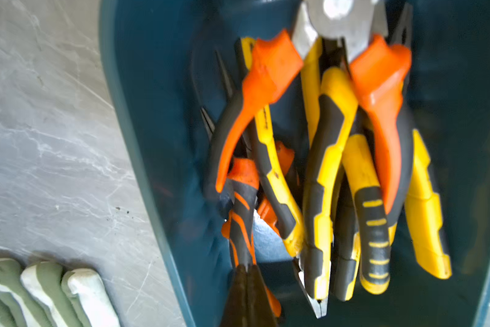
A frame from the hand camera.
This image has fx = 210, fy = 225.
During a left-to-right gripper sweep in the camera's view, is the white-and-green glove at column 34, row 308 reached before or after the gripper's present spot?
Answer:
before
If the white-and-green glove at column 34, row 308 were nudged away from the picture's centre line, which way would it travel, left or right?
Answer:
left
